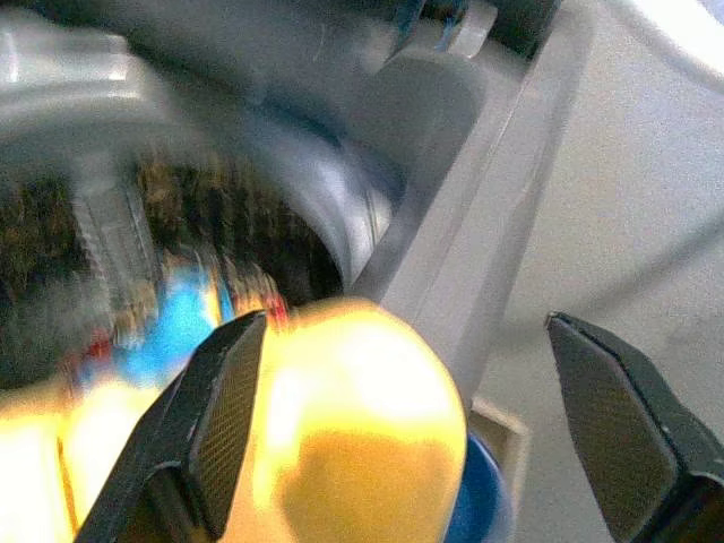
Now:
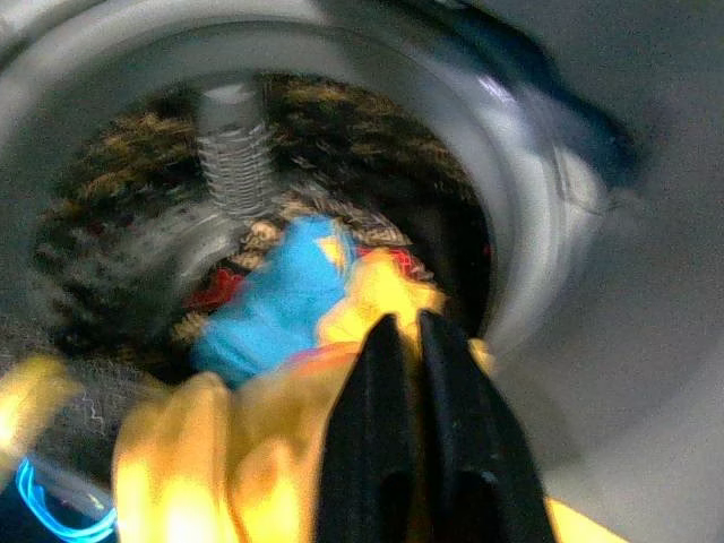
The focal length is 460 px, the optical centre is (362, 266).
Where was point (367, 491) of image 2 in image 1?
on the gripper
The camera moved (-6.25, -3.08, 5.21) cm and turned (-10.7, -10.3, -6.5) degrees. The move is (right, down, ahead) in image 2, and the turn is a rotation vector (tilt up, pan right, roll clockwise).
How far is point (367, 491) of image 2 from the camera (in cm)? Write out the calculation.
Match in image 1: it moves with the camera, so can't triangulate
Depth ~ 6.4 cm
